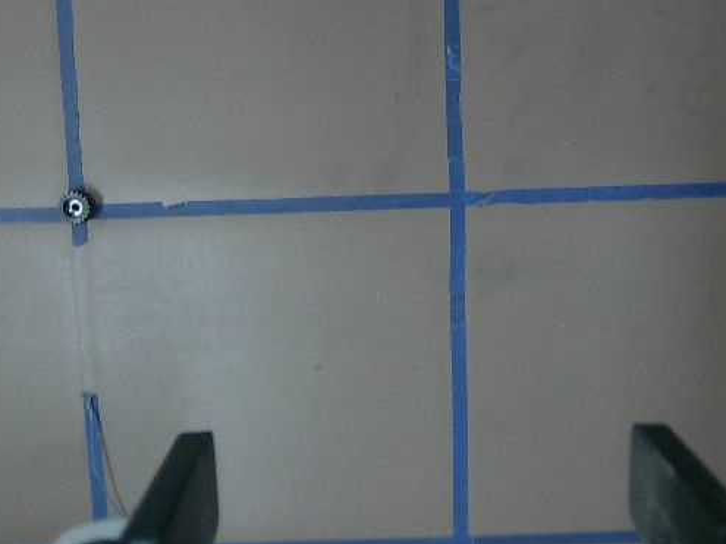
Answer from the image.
Operator question: is the gear located at (77, 206) to the gripper's left in this view? Return JSON. Answer: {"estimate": true}
how far ahead along the gripper direction is the blue tape located at (90, 402)
Use inches. Return JSON. Answer: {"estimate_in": 11.3}
Give the lateral move that would center the gripper on the blue tape located at (90, 402). Use inches. Return JSON. Positive means left. Answer: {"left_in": 7.9}
up/down in my cam frame to face the gear located at (77, 206)
Return JSON. Answer: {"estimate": "up"}
Would moving the gripper 7 in in its pointing direction leave it still before the gear located at (77, 206)? Return JSON. Answer: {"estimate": true}
